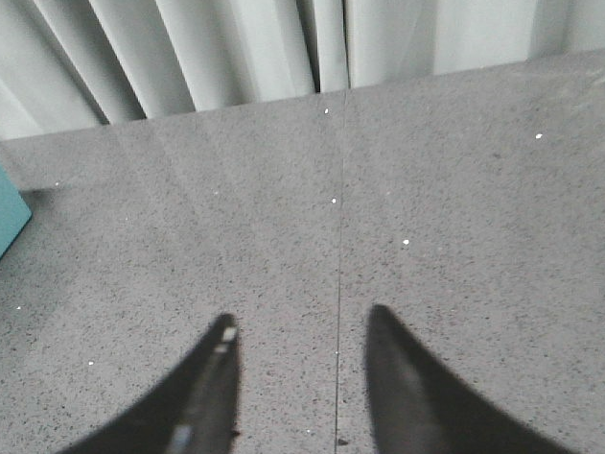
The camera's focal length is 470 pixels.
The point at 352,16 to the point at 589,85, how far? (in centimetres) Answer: around 29.6 cm
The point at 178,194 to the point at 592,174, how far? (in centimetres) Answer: around 45.2 cm
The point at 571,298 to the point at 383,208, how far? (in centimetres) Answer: around 18.6 cm
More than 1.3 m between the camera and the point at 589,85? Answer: no
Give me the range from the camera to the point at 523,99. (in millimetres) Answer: around 570 mm
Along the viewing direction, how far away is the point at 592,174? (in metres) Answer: around 0.466 m
